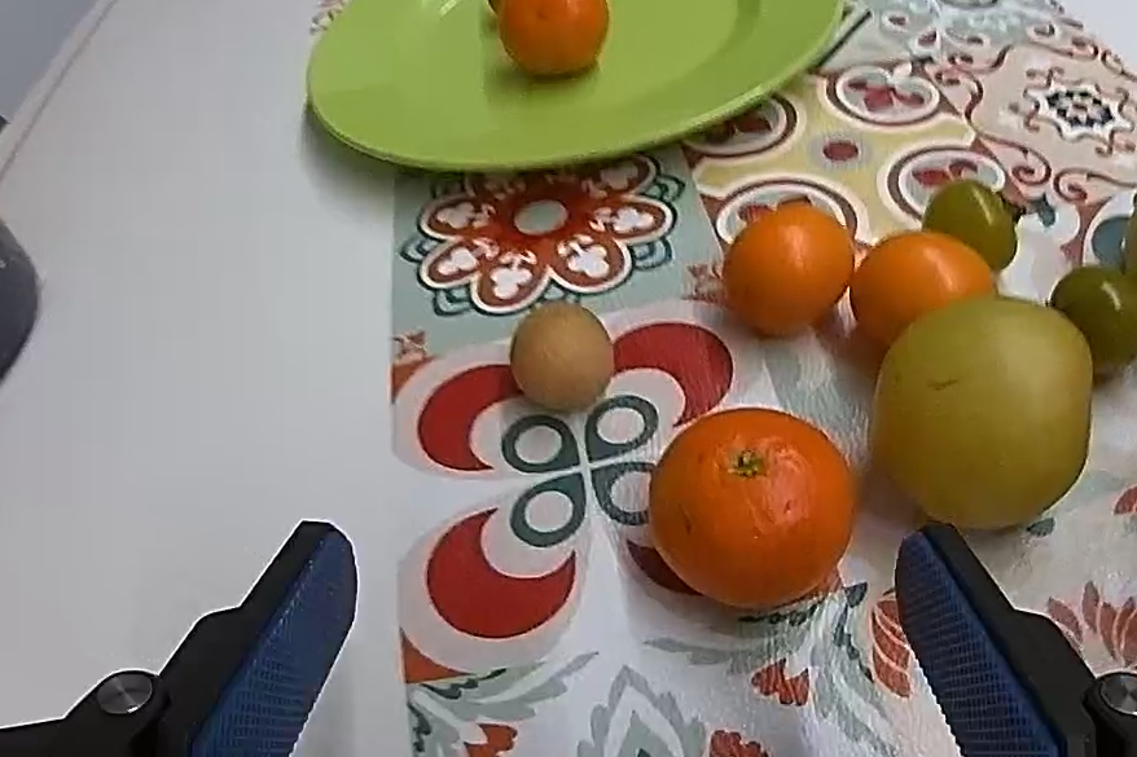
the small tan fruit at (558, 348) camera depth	18.9 cm
